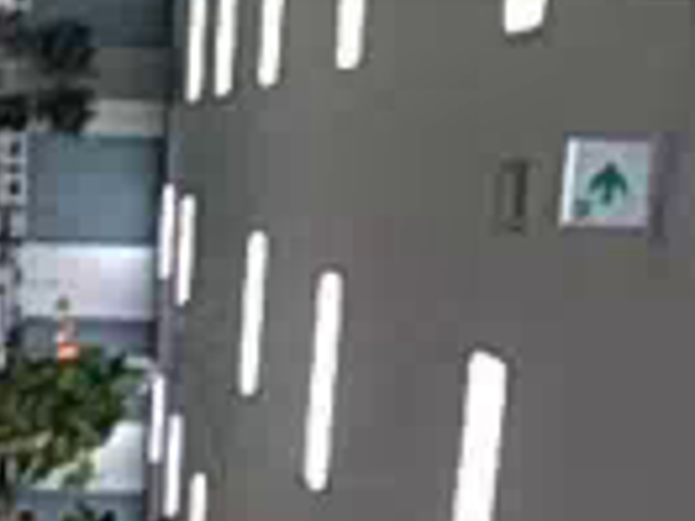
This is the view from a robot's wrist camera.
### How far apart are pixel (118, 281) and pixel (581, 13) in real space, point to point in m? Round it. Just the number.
10.9

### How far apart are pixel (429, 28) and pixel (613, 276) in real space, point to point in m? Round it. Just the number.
2.1

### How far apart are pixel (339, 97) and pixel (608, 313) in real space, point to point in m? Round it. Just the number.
3.6

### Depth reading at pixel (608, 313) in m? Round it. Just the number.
3.6

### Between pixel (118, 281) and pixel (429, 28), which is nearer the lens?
pixel (429, 28)

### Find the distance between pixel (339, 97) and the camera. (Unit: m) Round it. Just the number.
7.0

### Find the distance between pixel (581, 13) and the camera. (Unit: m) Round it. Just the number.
3.9

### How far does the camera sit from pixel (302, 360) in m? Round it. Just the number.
7.4

